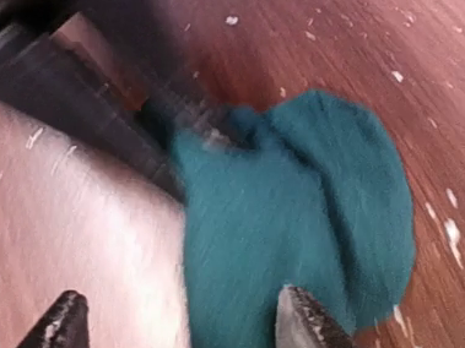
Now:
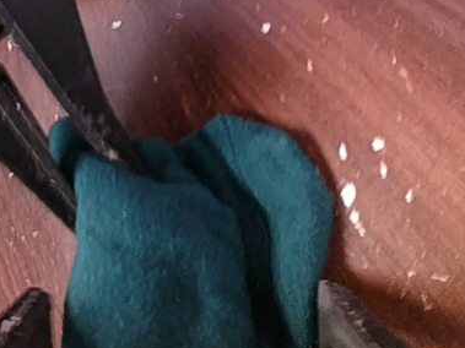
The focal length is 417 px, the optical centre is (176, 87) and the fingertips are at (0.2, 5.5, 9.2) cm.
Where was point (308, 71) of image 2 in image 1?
[431, 126]
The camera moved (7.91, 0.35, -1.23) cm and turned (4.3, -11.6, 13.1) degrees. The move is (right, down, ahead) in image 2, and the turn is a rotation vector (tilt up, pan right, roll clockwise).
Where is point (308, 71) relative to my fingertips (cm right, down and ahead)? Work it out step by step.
In image 1: (431, 126)
Lens distortion: too large to triangulate
Depth ≈ 12.1 cm
Right of the camera ≈ 4.0 cm
Down from the camera ≈ -0.5 cm
From the fingertips = (right, down, depth) − fingertips = (4.0, -0.5, 12.1) − (0.2, 5.5, 9.2) = (3.8, -6.0, 2.9) cm
Between the fingers? no
